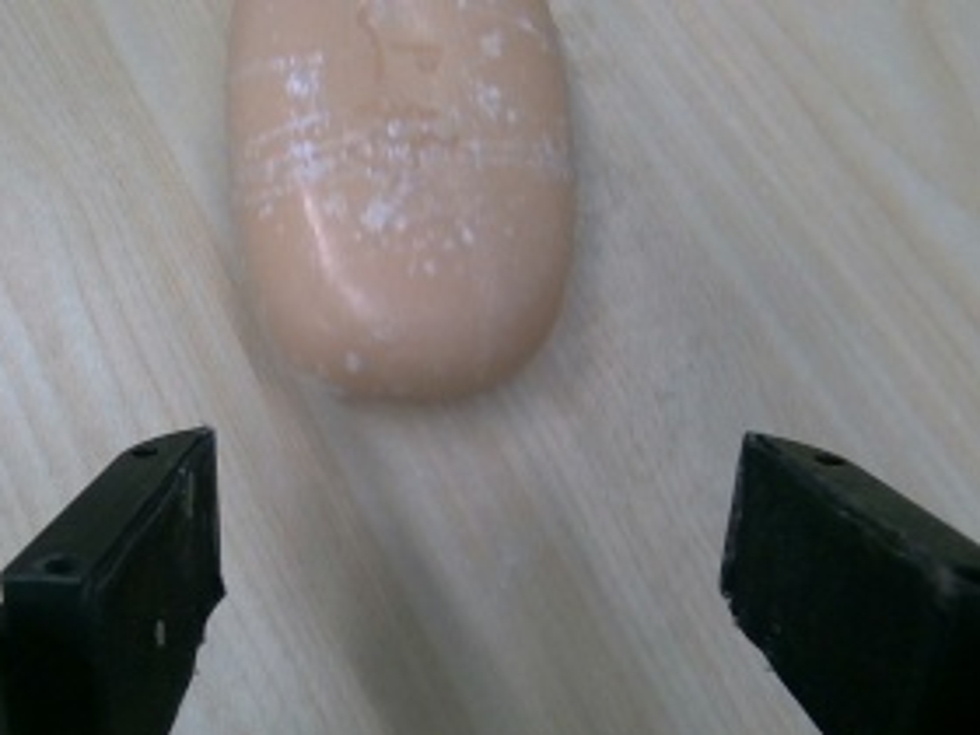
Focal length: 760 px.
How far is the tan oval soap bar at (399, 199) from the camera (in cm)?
12.2
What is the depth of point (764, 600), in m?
0.09
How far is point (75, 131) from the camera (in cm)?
14.7
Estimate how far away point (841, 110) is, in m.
0.15
